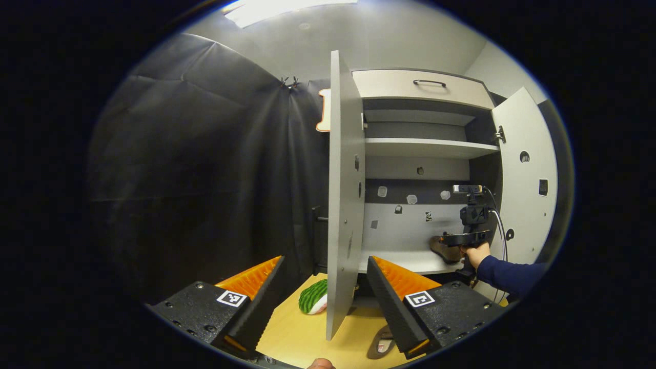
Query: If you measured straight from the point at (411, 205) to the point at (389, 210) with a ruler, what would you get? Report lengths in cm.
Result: 10.4 cm.
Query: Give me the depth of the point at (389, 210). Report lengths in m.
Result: 0.671 m.
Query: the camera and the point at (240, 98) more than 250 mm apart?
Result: Yes.
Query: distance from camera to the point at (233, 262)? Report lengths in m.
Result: 0.529 m.
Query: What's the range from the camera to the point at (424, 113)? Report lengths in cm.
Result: 46.8 cm.
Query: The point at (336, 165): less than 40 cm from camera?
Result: Yes.
